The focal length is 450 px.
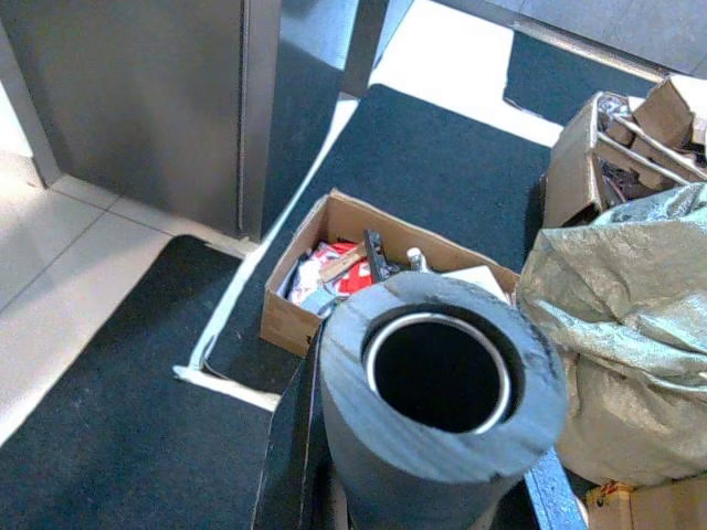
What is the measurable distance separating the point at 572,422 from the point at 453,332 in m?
0.843

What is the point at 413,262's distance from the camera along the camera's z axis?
965 millimetres

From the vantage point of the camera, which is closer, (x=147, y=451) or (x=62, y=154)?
(x=147, y=451)

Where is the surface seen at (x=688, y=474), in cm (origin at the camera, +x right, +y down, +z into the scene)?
(51.3, 33.2, 69.0)

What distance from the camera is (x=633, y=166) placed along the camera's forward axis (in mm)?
1006

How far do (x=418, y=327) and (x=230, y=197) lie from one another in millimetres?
954

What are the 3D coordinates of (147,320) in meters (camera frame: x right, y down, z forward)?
(-0.413, 0.125, 0.893)

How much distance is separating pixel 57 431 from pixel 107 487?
130 millimetres

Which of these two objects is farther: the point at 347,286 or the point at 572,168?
the point at 572,168

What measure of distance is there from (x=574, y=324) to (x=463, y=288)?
2.422 feet

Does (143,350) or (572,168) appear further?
(572,168)

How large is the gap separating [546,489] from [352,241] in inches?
38.20

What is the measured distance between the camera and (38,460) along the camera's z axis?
718 millimetres

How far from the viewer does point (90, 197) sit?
1058mm

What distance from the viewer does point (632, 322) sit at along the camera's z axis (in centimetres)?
70.4

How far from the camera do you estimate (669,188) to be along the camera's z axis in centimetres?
93.8

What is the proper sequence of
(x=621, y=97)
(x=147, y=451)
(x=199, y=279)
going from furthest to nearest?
(x=621, y=97)
(x=199, y=279)
(x=147, y=451)

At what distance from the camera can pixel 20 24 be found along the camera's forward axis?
819mm

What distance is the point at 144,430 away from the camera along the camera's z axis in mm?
774

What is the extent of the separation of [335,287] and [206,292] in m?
0.282

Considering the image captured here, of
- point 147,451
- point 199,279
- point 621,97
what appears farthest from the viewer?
point 621,97

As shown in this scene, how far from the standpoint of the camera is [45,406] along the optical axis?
0.766m

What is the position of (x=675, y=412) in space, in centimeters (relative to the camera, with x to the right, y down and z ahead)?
(47.4, 22.8, 66.1)
